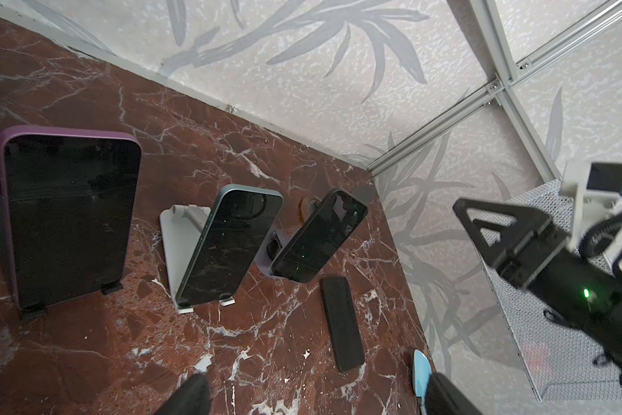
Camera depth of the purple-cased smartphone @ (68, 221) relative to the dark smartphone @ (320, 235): closer.
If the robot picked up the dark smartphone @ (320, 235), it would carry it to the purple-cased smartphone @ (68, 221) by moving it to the left in the frame.
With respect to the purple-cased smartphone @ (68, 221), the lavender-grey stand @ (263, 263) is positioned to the right in the frame.
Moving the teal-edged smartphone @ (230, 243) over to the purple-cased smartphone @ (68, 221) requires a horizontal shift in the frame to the left.
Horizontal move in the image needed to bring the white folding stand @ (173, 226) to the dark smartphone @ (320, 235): right.
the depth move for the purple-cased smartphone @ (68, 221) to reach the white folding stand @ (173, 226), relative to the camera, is farther
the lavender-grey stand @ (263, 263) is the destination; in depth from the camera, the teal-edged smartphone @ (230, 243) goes farther
